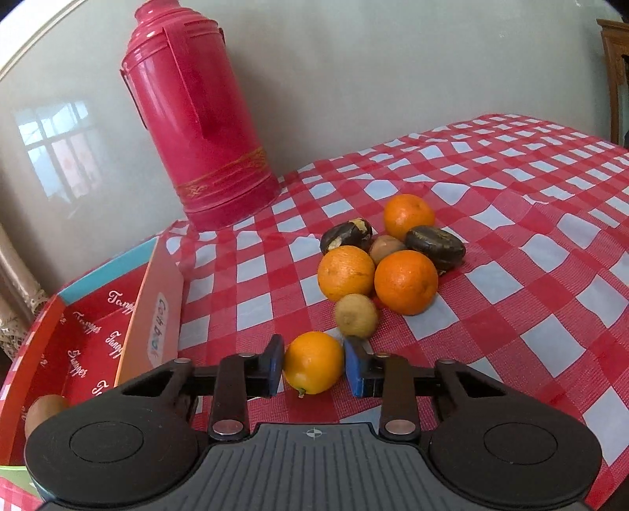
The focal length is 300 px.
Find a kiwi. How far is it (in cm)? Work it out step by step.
Pixel: (357, 315)
Endpoints: (334, 312), (378, 319)
Size in pixels = √((378 − 334)² + (319 − 312)²) = 45 px
Physical size ≈ 2.6 cm
Depth = focal length × physical size / size in pixels = 300 × 2.6 / 45 = 17.3 cm
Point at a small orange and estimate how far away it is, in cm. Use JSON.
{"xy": [313, 361], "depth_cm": 13.2}
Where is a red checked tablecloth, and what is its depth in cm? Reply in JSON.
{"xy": [530, 251], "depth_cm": 17.7}
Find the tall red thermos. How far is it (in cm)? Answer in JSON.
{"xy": [196, 114], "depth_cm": 27.5}
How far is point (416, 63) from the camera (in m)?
0.431
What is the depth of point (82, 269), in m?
0.495
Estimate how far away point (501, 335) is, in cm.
14.0
